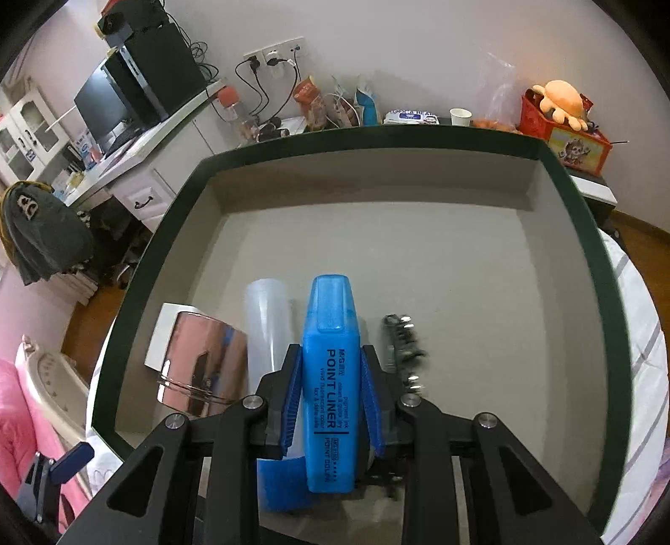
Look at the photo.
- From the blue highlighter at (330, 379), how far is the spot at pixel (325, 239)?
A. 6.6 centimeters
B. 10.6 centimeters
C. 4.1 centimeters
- B. 10.6 centimeters
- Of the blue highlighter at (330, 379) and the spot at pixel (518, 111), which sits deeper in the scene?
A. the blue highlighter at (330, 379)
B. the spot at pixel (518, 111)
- B. the spot at pixel (518, 111)
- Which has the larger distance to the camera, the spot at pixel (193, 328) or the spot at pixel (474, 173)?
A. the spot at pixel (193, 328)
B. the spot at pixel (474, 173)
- B. the spot at pixel (474, 173)
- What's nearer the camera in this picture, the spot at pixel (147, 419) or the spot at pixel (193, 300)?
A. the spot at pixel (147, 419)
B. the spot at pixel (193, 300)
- A. the spot at pixel (147, 419)
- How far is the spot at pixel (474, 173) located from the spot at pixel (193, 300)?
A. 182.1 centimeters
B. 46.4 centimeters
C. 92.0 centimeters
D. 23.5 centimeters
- D. 23.5 centimeters
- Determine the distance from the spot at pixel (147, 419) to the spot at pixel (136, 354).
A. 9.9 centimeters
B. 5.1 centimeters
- B. 5.1 centimeters
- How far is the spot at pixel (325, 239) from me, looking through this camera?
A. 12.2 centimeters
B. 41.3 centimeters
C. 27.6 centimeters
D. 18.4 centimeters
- D. 18.4 centimeters
